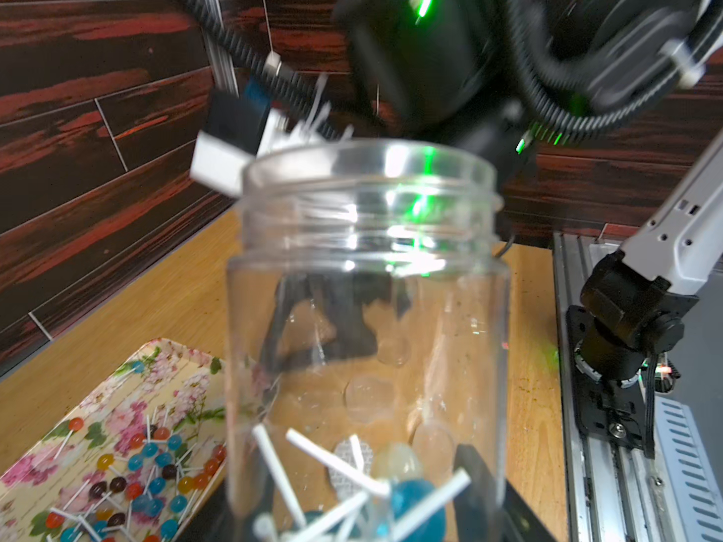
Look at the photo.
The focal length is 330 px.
Quick one: depth of the spot at pixel (x=267, y=141)?
A: 17 cm
B: 28 cm
Answer: A
whether the spot at pixel (x=176, y=43) is farther from the viewer than the spot at pixel (x=90, y=421)
A: No
B: Yes
Answer: B
Depth ordering question: the spot at pixel (x=549, y=247) in front of the spot at pixel (x=117, y=62) relative to the camera?
A: Yes
B: No
Answer: B
